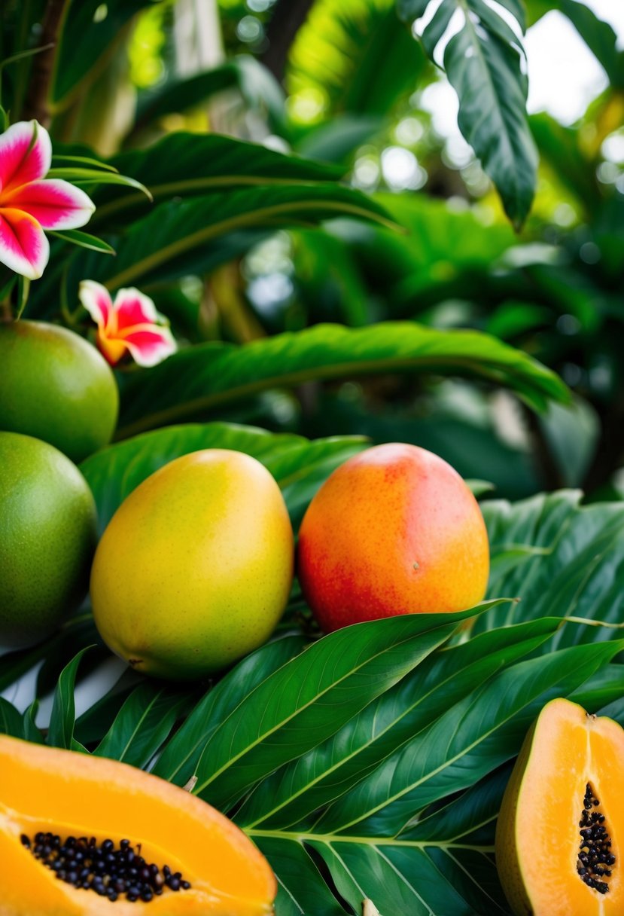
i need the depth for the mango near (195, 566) 47.9 cm.
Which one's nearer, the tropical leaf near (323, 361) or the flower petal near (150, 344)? The flower petal.
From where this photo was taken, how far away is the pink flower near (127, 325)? 59.9 cm.
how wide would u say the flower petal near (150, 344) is 2.1 cm.
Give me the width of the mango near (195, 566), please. 8.5 cm.
